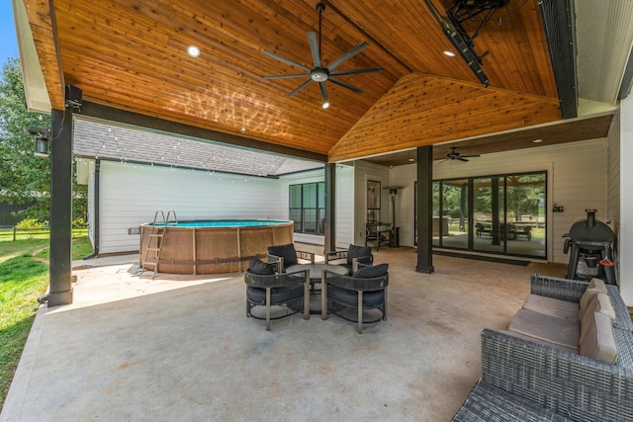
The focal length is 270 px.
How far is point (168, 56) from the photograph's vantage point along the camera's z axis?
418 centimetres

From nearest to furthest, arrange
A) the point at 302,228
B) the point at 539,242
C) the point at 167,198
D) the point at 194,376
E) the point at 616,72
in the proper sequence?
the point at 194,376 → the point at 616,72 → the point at 539,242 → the point at 167,198 → the point at 302,228

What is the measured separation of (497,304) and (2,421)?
217 inches

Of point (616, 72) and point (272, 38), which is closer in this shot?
point (616, 72)

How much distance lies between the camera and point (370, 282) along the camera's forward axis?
3215 mm

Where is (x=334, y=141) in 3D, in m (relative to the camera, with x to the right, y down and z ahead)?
(0.55, -2.06, 7.94)

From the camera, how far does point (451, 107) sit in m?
5.61

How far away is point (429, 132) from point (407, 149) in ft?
2.18

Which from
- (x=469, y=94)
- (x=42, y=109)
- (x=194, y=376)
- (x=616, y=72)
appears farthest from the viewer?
(x=469, y=94)

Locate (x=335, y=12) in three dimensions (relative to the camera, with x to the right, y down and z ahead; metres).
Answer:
(0.29, -2.96, 3.97)

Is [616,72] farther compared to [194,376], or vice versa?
[616,72]

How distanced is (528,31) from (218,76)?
4526mm

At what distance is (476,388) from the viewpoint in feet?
6.19

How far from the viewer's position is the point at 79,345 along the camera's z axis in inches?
116

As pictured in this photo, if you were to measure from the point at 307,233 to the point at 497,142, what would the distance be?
7.41 metres

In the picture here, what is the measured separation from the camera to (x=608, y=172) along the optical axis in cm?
593

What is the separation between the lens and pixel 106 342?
9.86ft

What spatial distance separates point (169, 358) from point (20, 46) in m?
3.79

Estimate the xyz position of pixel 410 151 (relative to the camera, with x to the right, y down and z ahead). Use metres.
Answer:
(2.73, -1.71, 7.69)

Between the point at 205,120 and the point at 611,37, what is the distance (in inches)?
235

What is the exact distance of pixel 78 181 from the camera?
9.16 meters

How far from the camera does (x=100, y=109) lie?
448 cm
